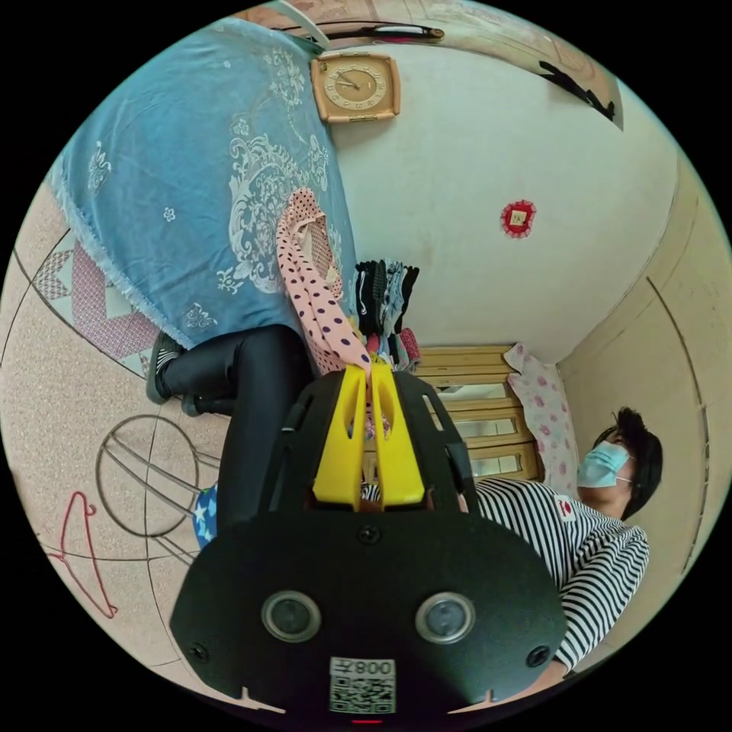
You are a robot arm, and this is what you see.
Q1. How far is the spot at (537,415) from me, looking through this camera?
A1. 6.8 ft.

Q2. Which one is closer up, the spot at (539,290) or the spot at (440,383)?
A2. The spot at (539,290).

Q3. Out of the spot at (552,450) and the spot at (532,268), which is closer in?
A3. The spot at (532,268).

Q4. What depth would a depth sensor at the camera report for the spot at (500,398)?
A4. 7.8 ft.

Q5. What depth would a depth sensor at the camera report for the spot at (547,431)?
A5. 6.4 ft.

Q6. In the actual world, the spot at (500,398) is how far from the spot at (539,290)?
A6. 4.5 ft.

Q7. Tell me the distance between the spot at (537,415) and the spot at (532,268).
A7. 5.5 ft.

